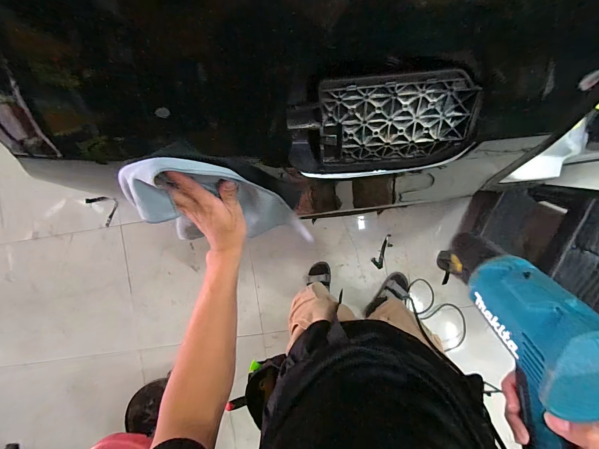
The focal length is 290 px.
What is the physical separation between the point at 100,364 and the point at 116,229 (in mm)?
685

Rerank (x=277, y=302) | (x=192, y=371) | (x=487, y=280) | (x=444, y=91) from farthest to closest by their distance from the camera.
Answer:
(x=277, y=302), (x=192, y=371), (x=487, y=280), (x=444, y=91)

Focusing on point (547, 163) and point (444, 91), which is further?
point (547, 163)

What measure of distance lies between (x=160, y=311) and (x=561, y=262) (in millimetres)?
1594

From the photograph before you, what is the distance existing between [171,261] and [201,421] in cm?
120.5

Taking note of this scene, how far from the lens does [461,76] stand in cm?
25.4

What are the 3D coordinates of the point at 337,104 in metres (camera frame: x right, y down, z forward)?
(0.036, -0.112, 0.273)

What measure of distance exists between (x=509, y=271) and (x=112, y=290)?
1655mm

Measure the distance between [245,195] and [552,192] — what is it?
1.155m

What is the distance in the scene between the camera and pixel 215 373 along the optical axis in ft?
1.188

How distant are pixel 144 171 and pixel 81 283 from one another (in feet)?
5.162

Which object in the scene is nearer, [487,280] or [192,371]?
[487,280]

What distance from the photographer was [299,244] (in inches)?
52.09

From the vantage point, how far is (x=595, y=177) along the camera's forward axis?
1250mm

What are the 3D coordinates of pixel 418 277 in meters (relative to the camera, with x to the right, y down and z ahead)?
(0.526, 0.234, 1.292)

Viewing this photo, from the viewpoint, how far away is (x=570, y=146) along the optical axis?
62.3 centimetres

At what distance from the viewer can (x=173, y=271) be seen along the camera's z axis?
1.427 m

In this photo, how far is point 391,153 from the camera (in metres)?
0.319

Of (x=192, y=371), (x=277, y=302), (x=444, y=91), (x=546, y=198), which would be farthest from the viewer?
(x=277, y=302)

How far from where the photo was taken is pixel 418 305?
4.156 feet

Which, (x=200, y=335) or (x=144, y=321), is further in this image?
(x=144, y=321)

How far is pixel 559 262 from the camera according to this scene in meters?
0.907

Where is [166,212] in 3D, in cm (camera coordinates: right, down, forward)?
(-16.4, -1.5, 36.0)
